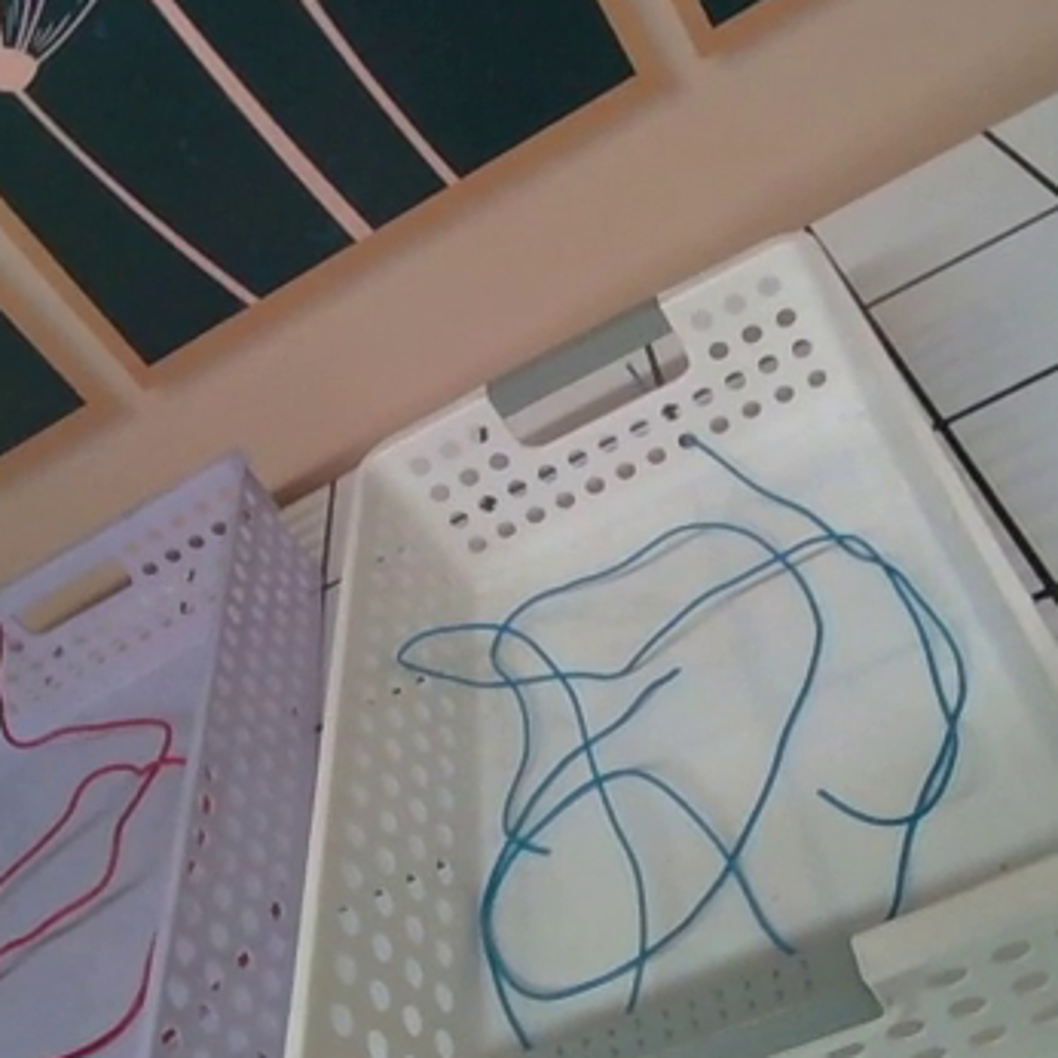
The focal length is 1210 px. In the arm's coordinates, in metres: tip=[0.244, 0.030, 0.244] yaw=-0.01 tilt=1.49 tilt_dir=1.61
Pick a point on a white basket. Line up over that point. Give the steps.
White basket: pixel (1001, 961)
Spot straight below the gripper: below the image
Error right in the image ≈ 0.008 m
Error up in the image ≈ 0.093 m
Image right, in the arm's axes = (cos(yaw), sin(yaw)) = (cos(-0.01), sin(-0.01)) = (1.000, -0.010)
Image up, in the arm's axes = (-sin(yaw), cos(yaw)) = (0.010, 1.000)
Move = error right × image right + error up × image up = 0.008 × (1.000, -0.010) + 0.093 × (0.010, 1.000) = (0.009, 0.093) m
Goal = tip + move = (0.244, 0.030) + (0.009, 0.093) = (0.253, 0.123) m
Length of the move = √(0.009² + 0.093²) = 0.093 m
Lined up before the move (within 0.02 m)? 0.093 ≥ 0.02, so no
